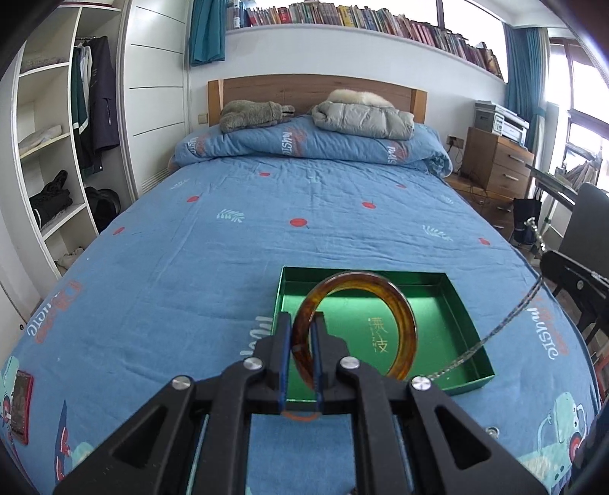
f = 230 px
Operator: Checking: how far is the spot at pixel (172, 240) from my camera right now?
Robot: ~502 mm
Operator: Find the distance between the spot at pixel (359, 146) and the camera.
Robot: ~1071 mm
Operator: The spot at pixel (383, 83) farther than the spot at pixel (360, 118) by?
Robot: ~204 mm
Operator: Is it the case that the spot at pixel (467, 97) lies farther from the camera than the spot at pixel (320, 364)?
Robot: yes
